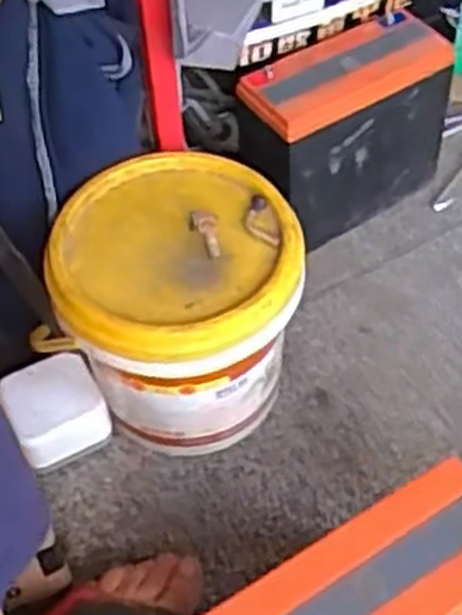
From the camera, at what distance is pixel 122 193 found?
0.691 meters

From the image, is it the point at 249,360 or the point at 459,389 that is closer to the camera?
the point at 249,360

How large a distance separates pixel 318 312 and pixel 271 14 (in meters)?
0.256

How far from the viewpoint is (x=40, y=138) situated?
0.673 meters

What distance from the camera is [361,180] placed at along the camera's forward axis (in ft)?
2.691

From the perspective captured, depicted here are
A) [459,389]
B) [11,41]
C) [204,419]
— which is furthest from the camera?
[459,389]

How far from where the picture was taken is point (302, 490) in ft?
2.359

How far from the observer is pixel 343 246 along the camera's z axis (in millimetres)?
868

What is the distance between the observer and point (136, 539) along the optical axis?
70.4cm

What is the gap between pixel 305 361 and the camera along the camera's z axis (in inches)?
31.12

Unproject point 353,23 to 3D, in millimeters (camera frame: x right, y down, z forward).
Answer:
(108, -253, 820)

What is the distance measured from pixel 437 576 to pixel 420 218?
17.96 inches

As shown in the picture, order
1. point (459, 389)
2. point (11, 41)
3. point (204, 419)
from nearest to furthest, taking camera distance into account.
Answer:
point (11, 41), point (204, 419), point (459, 389)

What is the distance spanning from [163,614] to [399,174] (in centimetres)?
43.3

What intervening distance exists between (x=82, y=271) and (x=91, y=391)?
117 millimetres

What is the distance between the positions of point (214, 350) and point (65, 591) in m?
0.190

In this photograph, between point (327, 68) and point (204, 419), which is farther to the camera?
point (327, 68)

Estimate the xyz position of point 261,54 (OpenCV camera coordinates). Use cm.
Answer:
(2.7, -22.2, 81.5)

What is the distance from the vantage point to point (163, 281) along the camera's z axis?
64.6cm

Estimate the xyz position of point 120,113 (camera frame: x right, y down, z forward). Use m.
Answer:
(-0.078, -0.138, 0.674)

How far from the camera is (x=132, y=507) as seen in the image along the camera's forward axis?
720 millimetres

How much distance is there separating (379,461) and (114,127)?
1.059 ft
